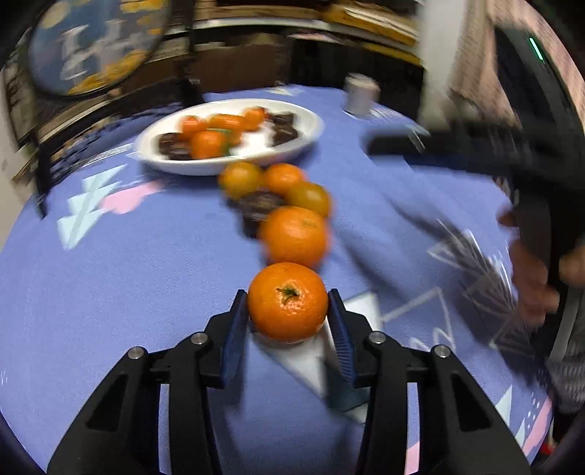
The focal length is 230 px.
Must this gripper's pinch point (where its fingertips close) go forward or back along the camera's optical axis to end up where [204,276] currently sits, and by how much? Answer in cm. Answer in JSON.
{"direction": "forward", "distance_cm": 2.2}

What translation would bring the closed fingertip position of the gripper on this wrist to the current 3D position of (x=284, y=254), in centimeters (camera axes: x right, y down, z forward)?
(-0.3, -2.5, 0.7)

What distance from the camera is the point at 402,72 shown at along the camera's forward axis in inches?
43.31

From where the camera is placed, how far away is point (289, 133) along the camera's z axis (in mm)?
252

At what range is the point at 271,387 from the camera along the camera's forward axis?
0.348 feet

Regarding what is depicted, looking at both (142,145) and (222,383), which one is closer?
(222,383)

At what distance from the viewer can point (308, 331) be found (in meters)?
0.103

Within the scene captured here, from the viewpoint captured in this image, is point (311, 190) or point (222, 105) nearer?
point (311, 190)

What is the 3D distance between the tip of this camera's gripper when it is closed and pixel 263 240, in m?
0.041

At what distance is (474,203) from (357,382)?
31.2cm

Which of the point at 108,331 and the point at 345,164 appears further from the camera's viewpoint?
the point at 345,164

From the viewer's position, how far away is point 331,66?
1827 millimetres

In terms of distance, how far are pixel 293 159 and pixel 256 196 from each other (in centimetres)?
10.9

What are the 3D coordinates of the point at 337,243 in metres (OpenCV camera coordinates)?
(0.039, 0.004, 0.180)

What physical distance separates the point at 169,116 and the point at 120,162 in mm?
112

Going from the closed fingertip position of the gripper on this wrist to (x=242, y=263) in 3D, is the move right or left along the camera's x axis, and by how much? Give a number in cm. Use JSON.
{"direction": "left", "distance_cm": 3.4}

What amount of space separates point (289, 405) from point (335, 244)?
12.4 cm

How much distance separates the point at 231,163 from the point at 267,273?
125 mm

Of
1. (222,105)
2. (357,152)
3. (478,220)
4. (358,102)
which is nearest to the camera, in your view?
(478,220)

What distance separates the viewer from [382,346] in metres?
0.070

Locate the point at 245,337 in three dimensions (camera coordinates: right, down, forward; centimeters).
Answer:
(-2.7, 6.1, 12.6)

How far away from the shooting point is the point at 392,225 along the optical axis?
198 mm

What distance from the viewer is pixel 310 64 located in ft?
6.594

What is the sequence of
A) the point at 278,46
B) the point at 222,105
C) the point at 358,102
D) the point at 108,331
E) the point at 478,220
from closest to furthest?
the point at 108,331 < the point at 478,220 < the point at 222,105 < the point at 358,102 < the point at 278,46

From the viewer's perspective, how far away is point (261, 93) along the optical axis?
500 mm

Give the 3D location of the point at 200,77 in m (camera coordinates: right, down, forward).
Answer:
(-0.441, -0.793, 0.829)

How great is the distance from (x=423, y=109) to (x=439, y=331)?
164.0cm
